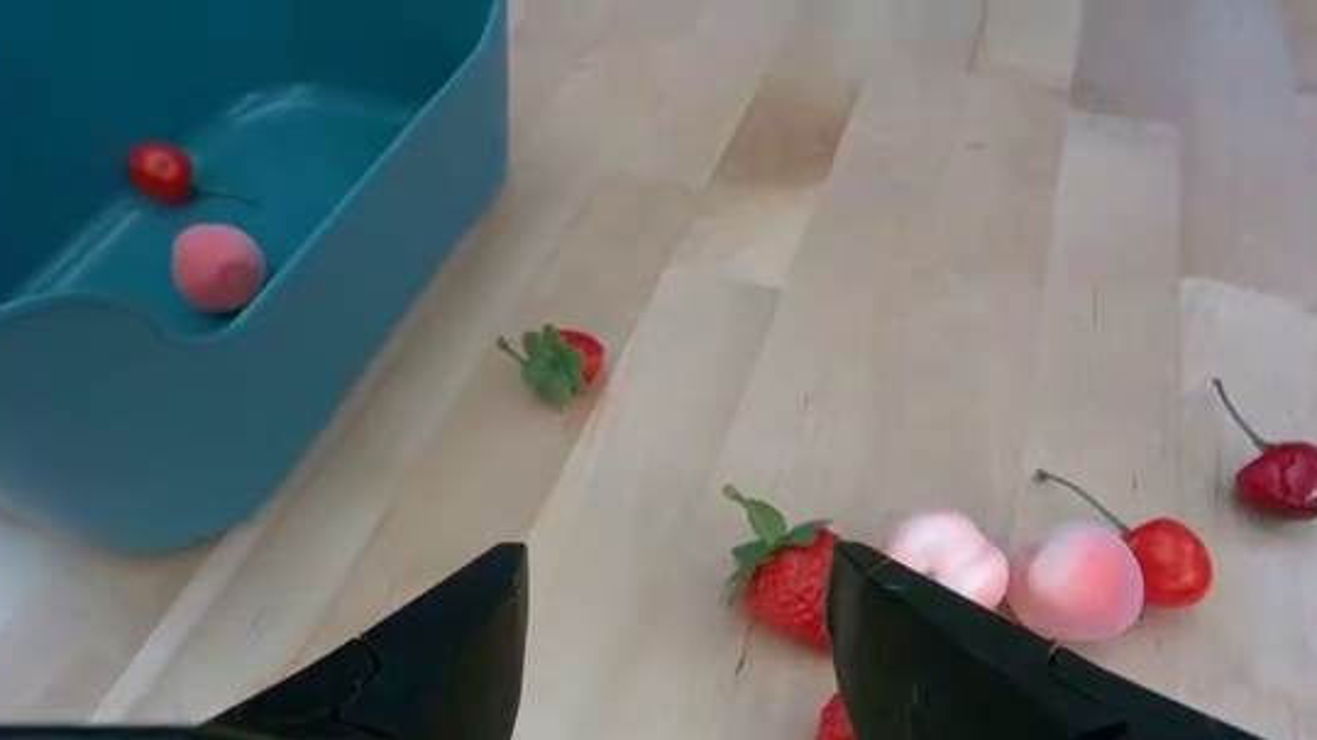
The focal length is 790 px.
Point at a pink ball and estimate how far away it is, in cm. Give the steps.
Position in the image: (216, 255)
Opposite edges: (218, 225), (218, 311)
Apparent size = 311 - 225 = 86 px
Actual size ~ 3.3 cm
Depth = focal length * actual size / apparent size = 790 * 3.3 / 86 = 30.3 cm
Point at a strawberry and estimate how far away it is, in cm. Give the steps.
Position in the image: (563, 352)
Opposite edges: (523, 379), (583, 332)
Apparent size = sqrt((583 - 523)**2 + (379 - 332)**2) = 76 px
Actual size ~ 2.7 cm
Depth = focal length * actual size / apparent size = 790 * 2.7 / 76 = 28.1 cm
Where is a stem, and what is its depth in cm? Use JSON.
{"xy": [1042, 475], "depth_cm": 25.4}
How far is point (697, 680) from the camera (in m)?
0.22
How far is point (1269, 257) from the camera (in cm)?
30.4
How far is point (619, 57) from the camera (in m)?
0.41
